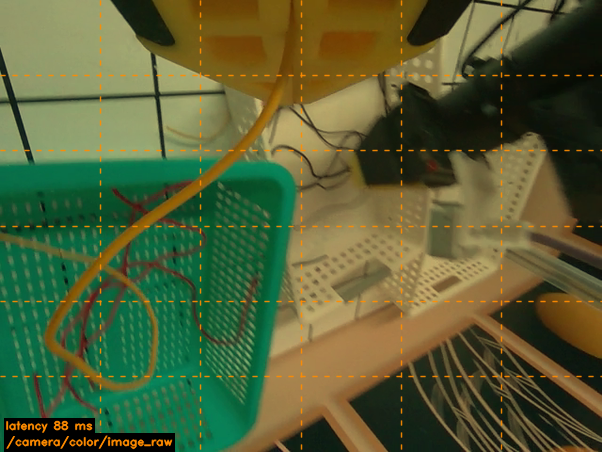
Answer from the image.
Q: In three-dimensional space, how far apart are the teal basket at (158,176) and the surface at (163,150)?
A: 4.5 inches
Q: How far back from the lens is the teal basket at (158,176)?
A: 9.3 inches
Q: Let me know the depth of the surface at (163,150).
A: 13.3 inches
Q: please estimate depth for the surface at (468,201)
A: 10.3 inches
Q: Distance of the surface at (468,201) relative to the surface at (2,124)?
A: 13.3 inches
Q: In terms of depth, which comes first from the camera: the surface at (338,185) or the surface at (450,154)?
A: the surface at (450,154)
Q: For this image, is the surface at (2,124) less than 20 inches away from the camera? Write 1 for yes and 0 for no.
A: 1
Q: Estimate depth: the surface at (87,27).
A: 10.4 inches
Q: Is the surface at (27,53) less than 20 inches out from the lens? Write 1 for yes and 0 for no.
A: 1
